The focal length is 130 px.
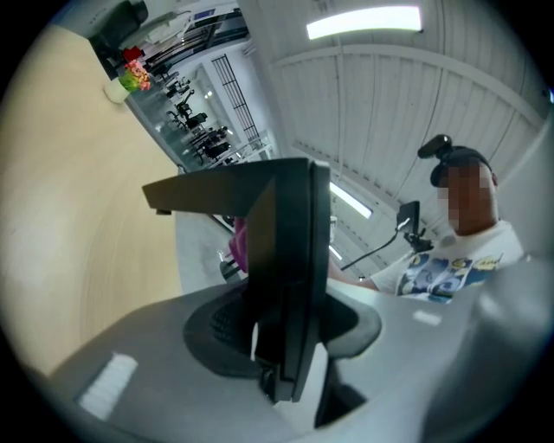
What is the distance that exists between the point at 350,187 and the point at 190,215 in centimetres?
296.0

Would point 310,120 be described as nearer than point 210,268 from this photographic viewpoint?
No

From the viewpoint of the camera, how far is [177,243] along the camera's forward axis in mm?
1286

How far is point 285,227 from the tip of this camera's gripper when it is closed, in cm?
6.4

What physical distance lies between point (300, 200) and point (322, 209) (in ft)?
0.04

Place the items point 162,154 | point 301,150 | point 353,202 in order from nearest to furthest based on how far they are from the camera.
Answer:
point 162,154 → point 353,202 → point 301,150

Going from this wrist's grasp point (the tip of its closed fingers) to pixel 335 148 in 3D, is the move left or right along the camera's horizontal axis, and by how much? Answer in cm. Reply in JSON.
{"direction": "right", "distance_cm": 104.8}

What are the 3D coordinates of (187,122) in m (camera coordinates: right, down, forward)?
(-3.329, -3.522, 3.606)

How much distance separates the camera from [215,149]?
373.6cm

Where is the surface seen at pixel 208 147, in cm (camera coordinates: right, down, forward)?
(-231.4, -234.3, 375.0)

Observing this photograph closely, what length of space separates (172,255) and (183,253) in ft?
4.27

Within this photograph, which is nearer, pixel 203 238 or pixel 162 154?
pixel 162 154

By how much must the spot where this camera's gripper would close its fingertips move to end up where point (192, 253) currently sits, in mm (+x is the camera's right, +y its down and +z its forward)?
(-1075, 402, 1331)

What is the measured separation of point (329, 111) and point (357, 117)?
53.1cm

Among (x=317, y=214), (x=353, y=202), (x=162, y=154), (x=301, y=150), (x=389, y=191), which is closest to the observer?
(x=317, y=214)

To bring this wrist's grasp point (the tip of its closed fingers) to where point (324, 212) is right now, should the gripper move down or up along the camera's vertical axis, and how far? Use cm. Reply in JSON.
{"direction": "up", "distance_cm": 5.6}

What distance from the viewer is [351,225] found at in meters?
3.16

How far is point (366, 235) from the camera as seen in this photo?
2823 millimetres

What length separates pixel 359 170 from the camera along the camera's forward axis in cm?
194.3

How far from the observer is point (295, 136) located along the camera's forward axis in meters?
2.87

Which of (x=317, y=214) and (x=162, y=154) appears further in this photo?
(x=162, y=154)

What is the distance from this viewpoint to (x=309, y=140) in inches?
101.32

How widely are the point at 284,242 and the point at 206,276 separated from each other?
5.745 ft

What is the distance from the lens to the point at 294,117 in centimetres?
241.7

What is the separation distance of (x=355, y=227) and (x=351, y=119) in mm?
2481

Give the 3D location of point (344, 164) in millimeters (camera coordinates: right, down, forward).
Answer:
(1242, -982, 2173)

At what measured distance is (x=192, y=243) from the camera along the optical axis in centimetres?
157.0
